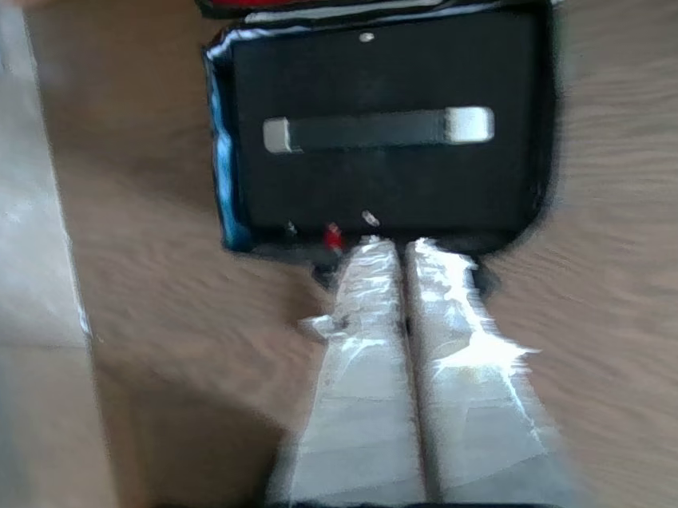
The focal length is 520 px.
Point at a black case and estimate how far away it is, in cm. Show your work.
Location: (344, 69)
Edges: (213, 138), (555, 122)
Size in pixels = sqrt((555 - 213)**2 + (138 - 122)**2) = 342 px
True size ~ 30.0 cm
Distance = focal length * true size / size in pixels = 520 * 30.0 / 342 = 45.6 cm
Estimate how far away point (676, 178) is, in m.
0.493
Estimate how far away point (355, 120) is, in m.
0.433
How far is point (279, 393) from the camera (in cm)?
70.7
